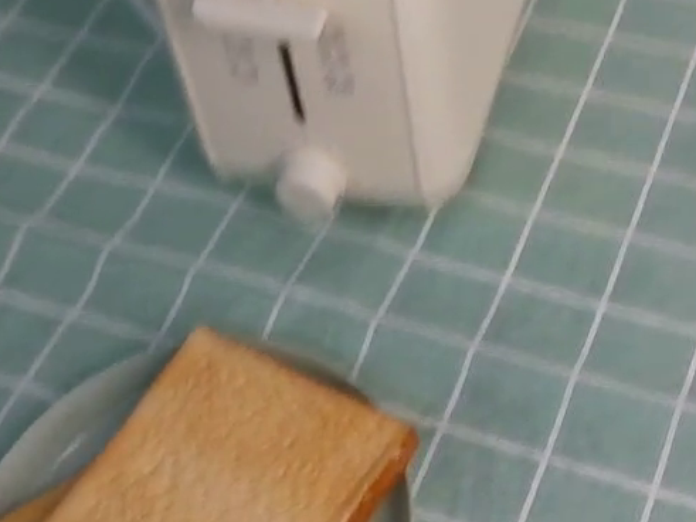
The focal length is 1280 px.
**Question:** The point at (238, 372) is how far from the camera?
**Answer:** roughly 22 inches

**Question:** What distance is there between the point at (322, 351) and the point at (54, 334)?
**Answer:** roughly 5 inches

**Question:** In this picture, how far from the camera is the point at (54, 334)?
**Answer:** roughly 25 inches

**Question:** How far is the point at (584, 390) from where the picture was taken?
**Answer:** roughly 22 inches

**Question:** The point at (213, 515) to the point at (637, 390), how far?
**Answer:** roughly 7 inches

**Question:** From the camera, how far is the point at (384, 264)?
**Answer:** roughly 25 inches

